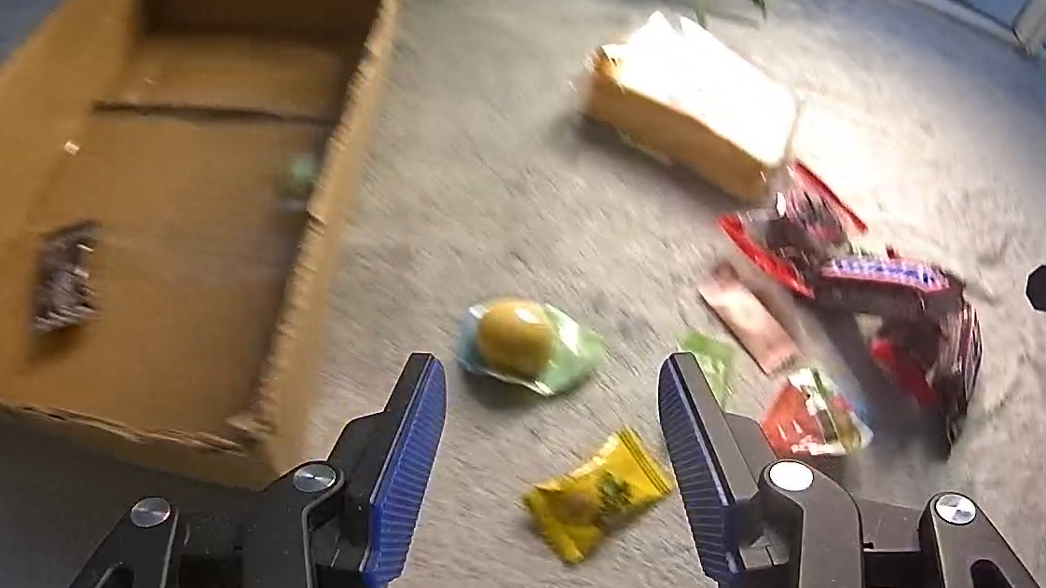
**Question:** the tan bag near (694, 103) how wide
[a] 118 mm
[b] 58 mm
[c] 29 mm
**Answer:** a

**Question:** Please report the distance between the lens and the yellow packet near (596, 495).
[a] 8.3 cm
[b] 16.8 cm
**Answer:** b

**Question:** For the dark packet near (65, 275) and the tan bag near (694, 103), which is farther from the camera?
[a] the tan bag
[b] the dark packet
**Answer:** a

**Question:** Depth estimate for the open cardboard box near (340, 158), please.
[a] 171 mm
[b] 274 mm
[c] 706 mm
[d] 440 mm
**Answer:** a

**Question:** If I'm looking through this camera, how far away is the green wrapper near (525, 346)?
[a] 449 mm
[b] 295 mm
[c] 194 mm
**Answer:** c

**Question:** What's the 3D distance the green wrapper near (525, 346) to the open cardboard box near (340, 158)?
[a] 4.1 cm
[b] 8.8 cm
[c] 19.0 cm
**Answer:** b

